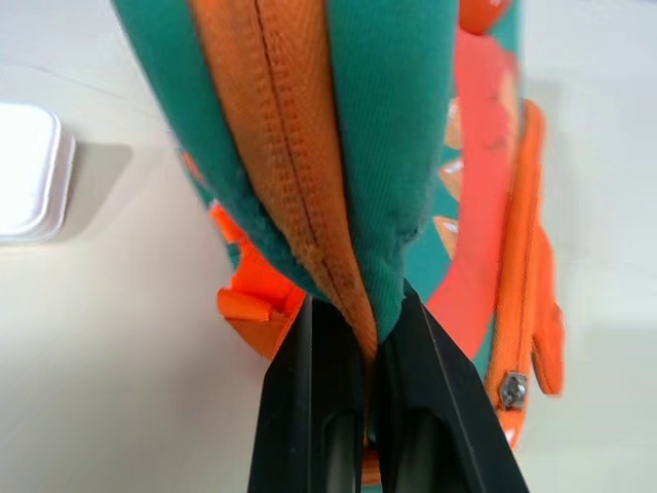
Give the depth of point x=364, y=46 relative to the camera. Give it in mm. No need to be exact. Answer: 56 mm
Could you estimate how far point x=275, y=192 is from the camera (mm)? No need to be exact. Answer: 59 mm
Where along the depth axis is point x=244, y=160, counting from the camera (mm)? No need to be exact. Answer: 60 mm
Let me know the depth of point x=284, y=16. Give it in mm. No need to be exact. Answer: 54 mm
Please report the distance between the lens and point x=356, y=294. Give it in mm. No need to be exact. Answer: 62 mm
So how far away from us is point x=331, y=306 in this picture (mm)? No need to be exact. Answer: 69 mm
